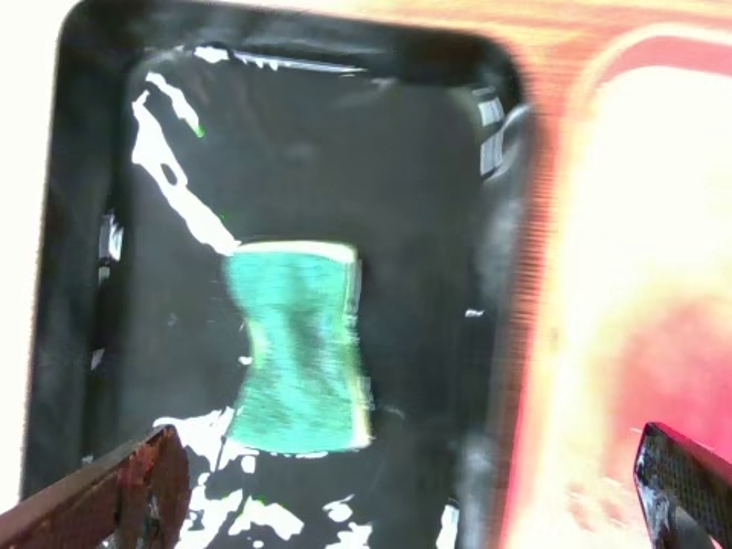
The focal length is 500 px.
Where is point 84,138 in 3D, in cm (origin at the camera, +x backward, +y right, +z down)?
(-21.5, -11.5, -5.6)

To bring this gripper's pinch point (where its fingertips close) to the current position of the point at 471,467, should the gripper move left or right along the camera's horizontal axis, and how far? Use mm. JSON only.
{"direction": "right", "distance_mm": 43}

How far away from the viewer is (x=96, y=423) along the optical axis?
24.1 cm

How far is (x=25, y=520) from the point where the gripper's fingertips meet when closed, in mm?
59

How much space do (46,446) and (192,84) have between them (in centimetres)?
16.8

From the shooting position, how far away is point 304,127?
23.3 cm

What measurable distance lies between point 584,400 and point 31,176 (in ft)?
0.923

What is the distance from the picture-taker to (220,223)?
23.6 cm

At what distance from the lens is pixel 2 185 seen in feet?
0.796

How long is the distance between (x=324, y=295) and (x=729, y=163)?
0.667 feet

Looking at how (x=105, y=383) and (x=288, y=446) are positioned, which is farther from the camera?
(x=105, y=383)

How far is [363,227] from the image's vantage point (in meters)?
0.233

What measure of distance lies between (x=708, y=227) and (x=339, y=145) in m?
0.182

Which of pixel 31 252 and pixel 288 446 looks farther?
pixel 31 252

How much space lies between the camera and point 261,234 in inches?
9.26

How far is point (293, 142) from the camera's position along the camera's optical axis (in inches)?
9.18

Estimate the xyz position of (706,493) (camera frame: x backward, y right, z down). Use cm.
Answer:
(-6.7, 5.0, 3.2)

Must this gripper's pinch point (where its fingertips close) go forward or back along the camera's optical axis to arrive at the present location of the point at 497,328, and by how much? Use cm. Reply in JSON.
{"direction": "forward", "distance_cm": 13.1}

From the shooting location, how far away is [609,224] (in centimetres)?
22.6

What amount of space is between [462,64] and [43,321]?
0.660 ft

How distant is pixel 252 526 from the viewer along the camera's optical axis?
0.241 metres

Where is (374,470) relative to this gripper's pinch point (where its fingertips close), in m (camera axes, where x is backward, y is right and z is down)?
(-0.142, -0.004, 0.060)

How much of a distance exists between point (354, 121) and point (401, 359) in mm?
113

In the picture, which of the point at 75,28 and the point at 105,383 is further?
the point at 105,383

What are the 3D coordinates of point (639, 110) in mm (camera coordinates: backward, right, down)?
(-224, 131, -78)
